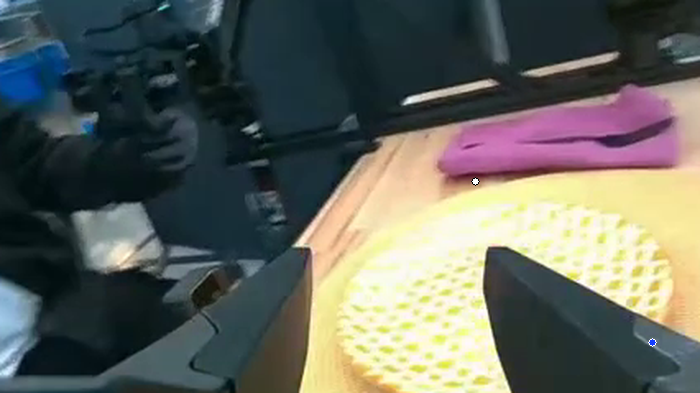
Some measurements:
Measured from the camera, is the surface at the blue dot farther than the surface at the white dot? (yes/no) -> No
